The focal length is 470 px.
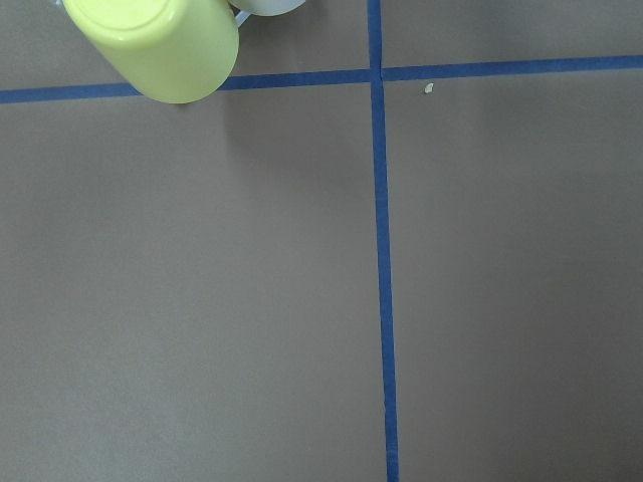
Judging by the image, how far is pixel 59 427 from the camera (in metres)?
0.382

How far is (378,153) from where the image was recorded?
0.358 m

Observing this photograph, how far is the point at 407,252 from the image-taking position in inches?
14.39

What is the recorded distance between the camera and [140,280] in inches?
14.51

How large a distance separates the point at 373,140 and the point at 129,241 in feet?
0.673

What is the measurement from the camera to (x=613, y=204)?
0.361 m

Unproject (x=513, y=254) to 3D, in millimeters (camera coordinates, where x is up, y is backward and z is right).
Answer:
(-8, -365, 150)

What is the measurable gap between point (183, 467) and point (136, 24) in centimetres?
33.7

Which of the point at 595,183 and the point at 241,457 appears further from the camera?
the point at 241,457

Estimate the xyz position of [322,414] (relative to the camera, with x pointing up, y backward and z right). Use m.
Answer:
(-0.139, -0.380, 0.000)

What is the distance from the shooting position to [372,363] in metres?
0.375

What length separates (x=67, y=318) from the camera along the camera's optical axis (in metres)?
0.372

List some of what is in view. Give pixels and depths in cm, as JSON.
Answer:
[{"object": "yellow cup", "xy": [151, 45], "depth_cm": 20.5}]

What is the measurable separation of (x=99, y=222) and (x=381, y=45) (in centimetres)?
25.4

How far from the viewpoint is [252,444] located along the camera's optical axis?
383 millimetres

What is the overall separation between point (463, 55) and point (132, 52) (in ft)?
0.802
